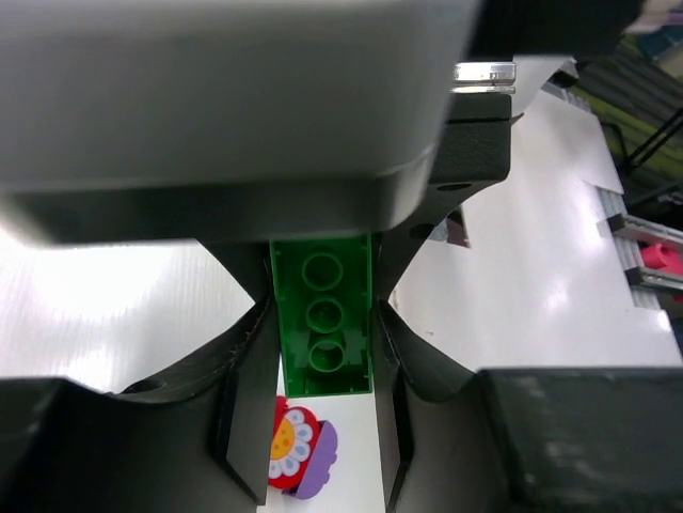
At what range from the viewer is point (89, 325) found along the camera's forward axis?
32.4 cm

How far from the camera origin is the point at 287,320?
14.3cm

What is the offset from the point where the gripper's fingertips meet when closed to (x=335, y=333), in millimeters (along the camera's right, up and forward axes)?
(3, -8, -3)

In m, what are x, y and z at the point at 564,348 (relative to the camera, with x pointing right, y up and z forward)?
(0.308, -0.130, 0.586)

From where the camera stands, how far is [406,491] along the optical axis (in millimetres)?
76

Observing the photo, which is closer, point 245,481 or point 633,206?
point 245,481

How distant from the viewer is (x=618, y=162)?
286.4cm

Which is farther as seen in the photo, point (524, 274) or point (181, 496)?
point (524, 274)

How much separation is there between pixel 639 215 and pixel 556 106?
2357mm

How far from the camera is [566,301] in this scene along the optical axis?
62.9cm

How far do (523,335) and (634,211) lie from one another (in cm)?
271.7

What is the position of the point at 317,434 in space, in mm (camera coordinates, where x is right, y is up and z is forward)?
(-24, -149, 349)

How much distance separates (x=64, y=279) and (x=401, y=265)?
0.302 meters

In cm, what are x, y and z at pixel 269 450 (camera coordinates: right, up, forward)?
(-2.2, -5.6, 12.1)

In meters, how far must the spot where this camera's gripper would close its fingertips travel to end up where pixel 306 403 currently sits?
0.266

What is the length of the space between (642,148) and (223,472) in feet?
11.589

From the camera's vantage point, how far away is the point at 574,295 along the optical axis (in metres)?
0.646

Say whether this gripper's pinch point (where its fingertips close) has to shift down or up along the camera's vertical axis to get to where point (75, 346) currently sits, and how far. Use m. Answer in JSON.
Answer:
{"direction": "down", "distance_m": 0.050}

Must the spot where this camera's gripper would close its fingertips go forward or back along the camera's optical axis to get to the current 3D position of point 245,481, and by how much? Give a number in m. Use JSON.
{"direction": "back", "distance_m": 0.060}

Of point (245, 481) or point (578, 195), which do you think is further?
point (578, 195)

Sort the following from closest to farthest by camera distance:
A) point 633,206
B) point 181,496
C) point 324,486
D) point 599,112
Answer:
point 181,496 < point 324,486 < point 633,206 < point 599,112

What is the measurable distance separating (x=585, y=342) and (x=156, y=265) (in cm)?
59.1

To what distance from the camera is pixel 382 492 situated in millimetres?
388

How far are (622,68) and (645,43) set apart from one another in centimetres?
64.1

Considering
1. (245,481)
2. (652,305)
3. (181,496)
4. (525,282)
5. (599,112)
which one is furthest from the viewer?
(599,112)

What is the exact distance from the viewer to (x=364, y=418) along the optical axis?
0.408 meters

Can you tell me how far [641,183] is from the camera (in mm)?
2883
